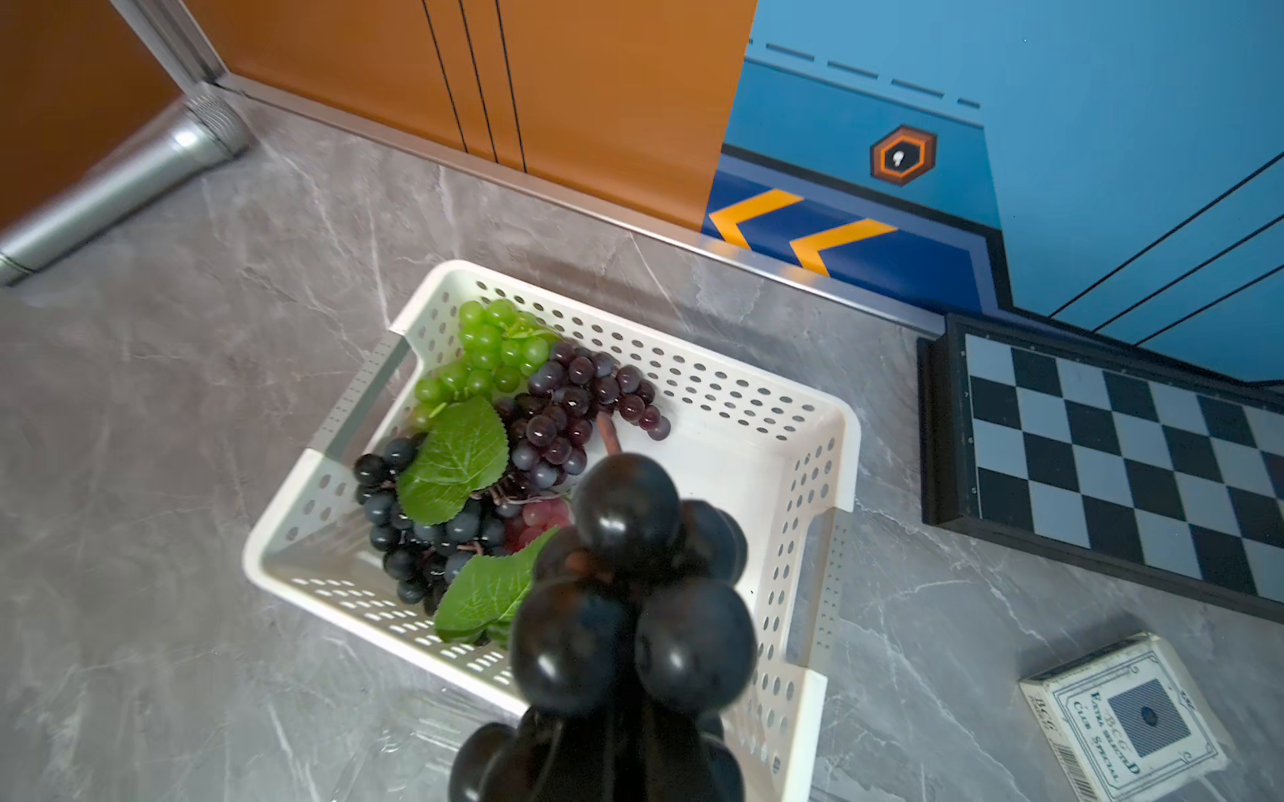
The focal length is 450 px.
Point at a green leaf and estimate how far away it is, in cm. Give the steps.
Position in the image: (461, 460)
Opposite edges: (400, 502), (500, 419)
Size in pixels = √((500 − 400)² + (502 − 419)²) = 130 px
Real size ≈ 7.4 cm
Depth = focal length × real size / size in pixels = 450 × 7.4 / 130 = 25.6 cm
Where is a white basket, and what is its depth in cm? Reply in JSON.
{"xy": [760, 449], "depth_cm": 35.6}
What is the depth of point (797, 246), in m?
0.454
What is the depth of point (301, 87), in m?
0.525
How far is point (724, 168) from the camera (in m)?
0.415
